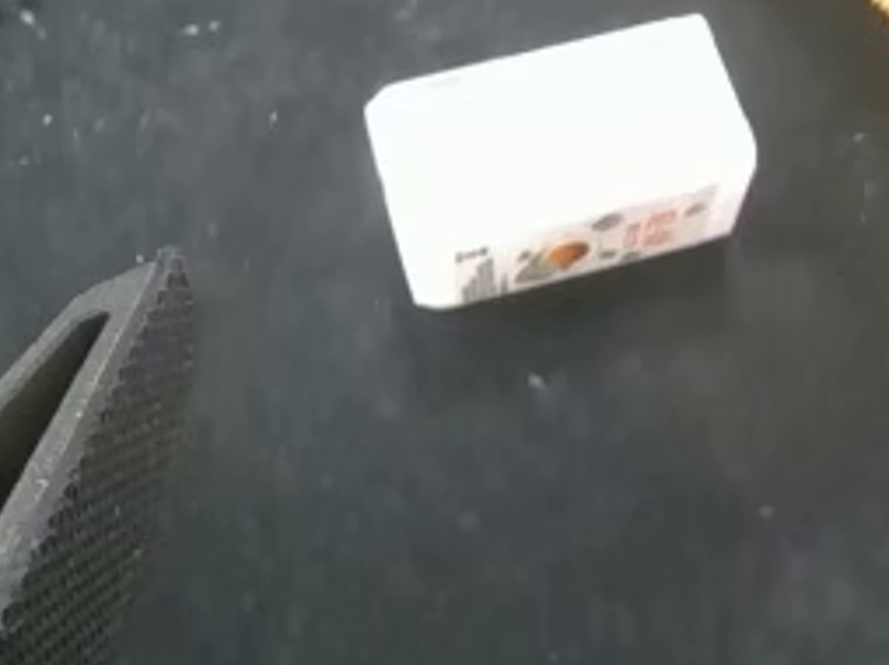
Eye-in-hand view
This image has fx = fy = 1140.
What width must the gripper clear to close on the small white box? No need to be exact. 53 mm
how long the small white box in real life
No need to be exact. 82 mm
